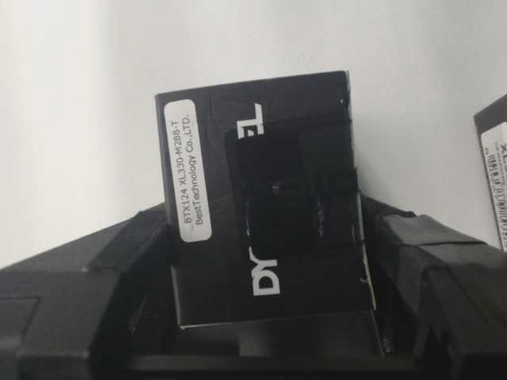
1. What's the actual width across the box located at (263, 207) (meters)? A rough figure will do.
Roughly 0.04 meters
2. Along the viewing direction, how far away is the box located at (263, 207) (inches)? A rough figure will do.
Roughly 5 inches
